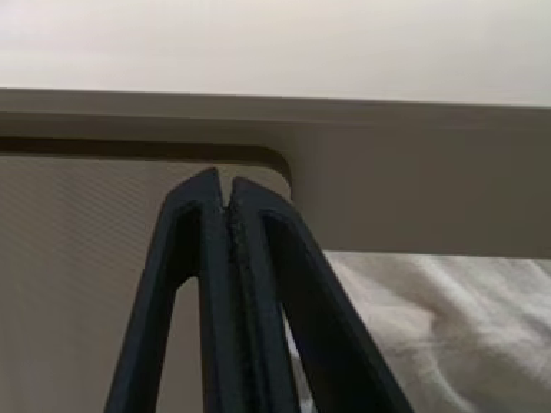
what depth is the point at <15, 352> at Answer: 550 millimetres.
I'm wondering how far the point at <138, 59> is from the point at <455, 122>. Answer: 155 millimetres.
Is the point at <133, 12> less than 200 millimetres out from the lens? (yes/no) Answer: No.
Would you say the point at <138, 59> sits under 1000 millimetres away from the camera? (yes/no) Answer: Yes.
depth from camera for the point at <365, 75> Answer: 465 millimetres.
